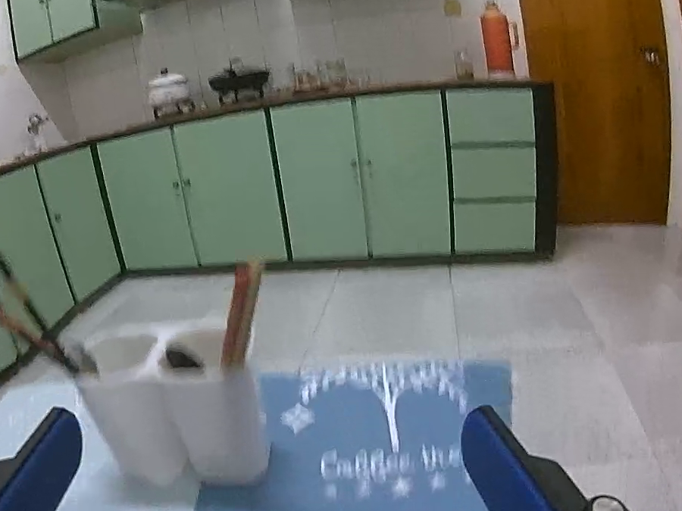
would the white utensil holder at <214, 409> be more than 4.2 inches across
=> no
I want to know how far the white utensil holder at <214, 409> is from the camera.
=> roughly 33.2 centimeters
